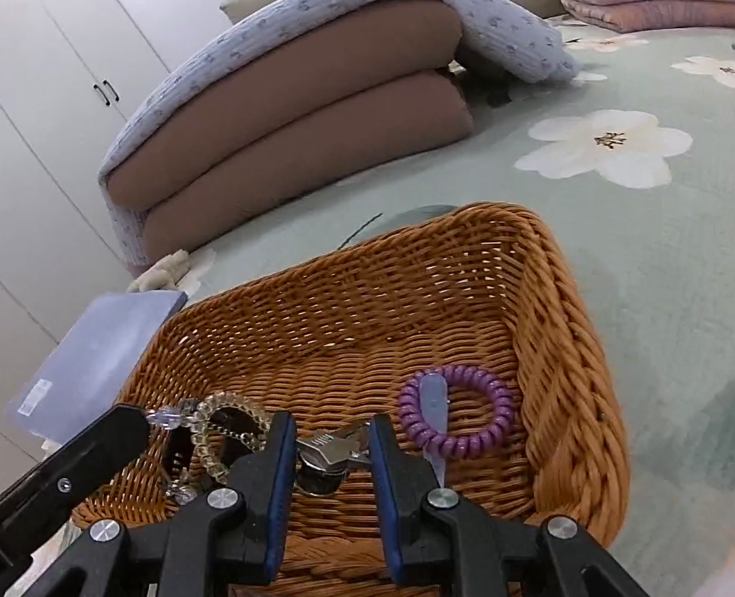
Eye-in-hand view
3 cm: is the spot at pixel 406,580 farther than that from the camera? Yes.
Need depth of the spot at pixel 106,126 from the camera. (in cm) 125.7 cm.
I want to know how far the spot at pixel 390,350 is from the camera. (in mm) Somewhere near 239 mm.
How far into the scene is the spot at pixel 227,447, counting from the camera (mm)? Estimated at 189 mm.
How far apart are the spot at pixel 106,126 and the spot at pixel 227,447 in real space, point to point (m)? Around 1.669 m, point to point.
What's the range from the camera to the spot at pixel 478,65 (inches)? Around 20.0 in.
